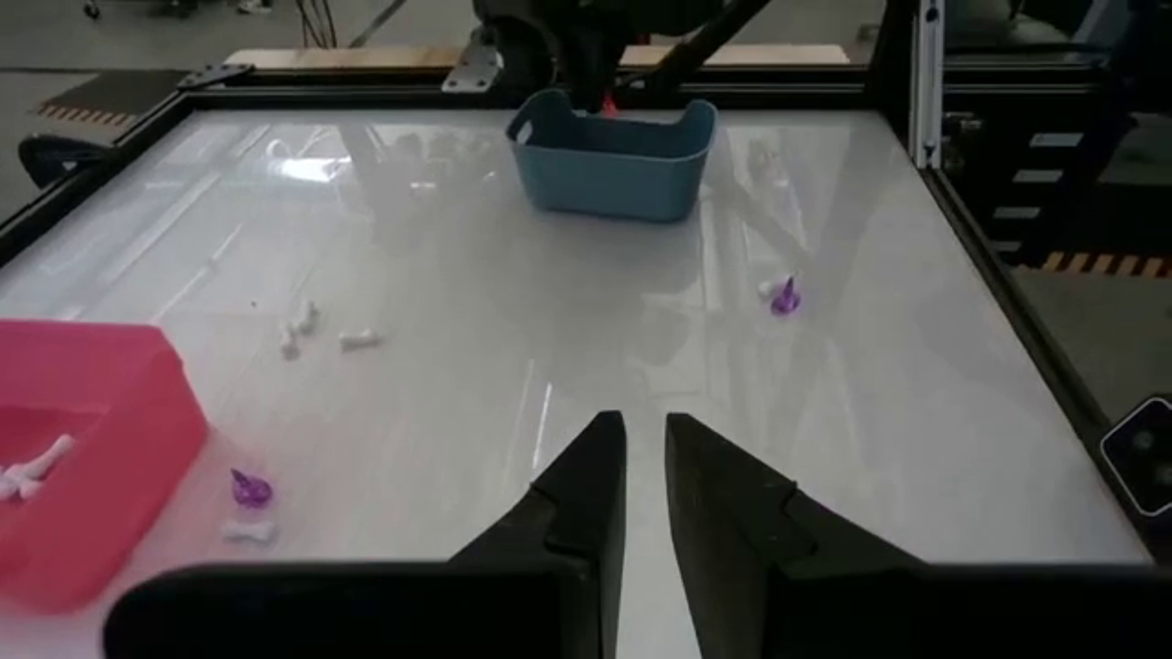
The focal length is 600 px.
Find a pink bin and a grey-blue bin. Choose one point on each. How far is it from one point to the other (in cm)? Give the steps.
Pink bin: at (96, 387), depth: about 32.7 cm
Grey-blue bin: at (605, 165), depth: about 42.2 cm
Gap in the image plane: about 32.3 cm
Depth gap = 42.2 - 32.7 = 9.5 cm
Straight-line distance = sqrt(gap in the image plane^2 + depth gap^2) = sqrt(32.3^2 + 9.5^2) = 33.7 cm
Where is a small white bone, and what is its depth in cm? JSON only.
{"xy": [238, 531], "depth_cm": 28.7}
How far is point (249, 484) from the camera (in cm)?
30.1
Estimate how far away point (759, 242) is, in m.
0.439
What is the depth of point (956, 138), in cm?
58.8
